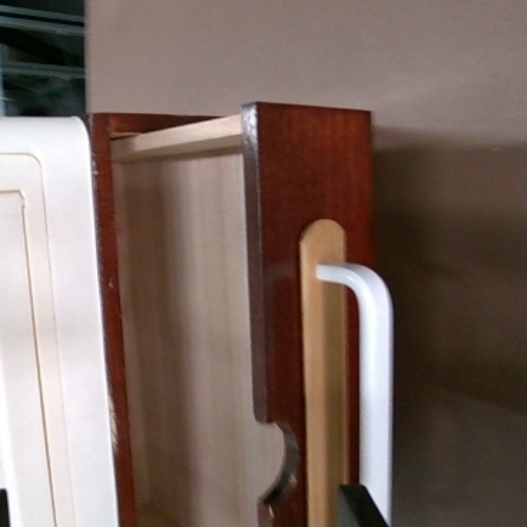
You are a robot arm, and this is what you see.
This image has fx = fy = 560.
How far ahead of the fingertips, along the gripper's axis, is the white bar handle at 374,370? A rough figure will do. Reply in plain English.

About 81 millimetres along the axis.

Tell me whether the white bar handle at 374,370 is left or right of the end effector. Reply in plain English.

The answer is right.

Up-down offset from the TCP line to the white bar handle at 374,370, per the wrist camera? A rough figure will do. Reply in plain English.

Target offset 4 millimetres up.

